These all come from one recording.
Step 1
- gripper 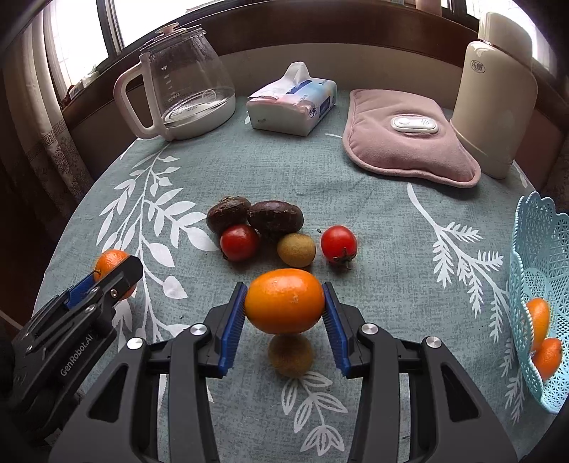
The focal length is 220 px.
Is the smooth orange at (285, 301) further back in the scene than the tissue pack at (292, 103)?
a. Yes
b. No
b
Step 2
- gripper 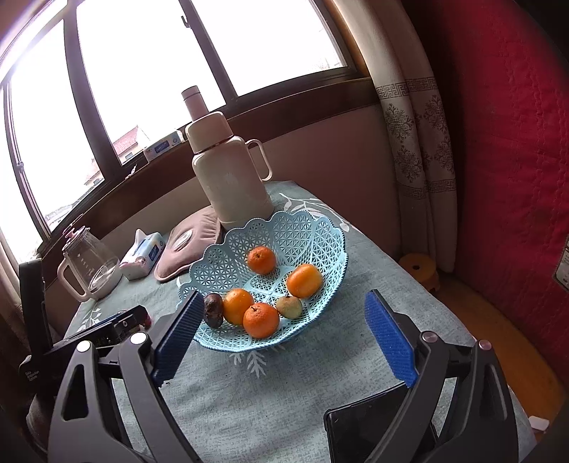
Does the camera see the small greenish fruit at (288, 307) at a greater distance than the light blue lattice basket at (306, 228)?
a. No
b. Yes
a
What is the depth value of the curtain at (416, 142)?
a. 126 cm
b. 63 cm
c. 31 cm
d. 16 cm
b
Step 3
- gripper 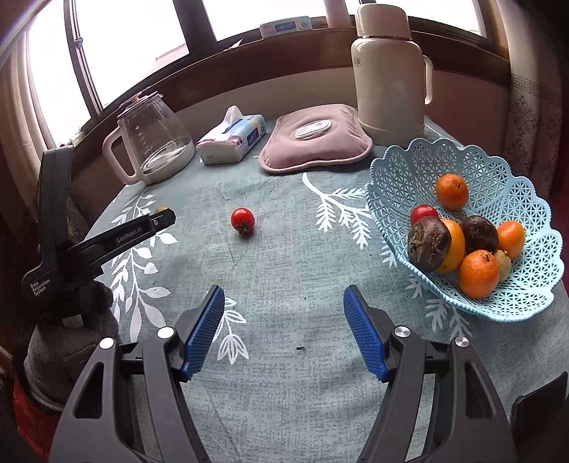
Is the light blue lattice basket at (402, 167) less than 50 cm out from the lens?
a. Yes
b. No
a
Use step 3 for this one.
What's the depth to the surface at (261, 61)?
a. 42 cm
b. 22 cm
a
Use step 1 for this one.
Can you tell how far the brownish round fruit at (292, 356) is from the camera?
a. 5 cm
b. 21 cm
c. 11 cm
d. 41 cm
c
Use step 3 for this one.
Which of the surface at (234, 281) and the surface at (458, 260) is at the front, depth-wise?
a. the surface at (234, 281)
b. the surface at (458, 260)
b
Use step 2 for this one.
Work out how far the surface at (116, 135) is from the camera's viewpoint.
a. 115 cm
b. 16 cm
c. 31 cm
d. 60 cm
d
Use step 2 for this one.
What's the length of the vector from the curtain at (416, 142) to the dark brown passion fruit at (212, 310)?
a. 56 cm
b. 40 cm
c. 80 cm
c
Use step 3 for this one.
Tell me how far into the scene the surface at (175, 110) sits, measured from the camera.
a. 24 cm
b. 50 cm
b
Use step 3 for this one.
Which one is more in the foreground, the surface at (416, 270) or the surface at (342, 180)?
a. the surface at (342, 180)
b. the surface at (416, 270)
b
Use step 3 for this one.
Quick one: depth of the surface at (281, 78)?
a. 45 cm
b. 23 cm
a
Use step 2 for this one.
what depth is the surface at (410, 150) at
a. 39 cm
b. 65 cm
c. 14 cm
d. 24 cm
b
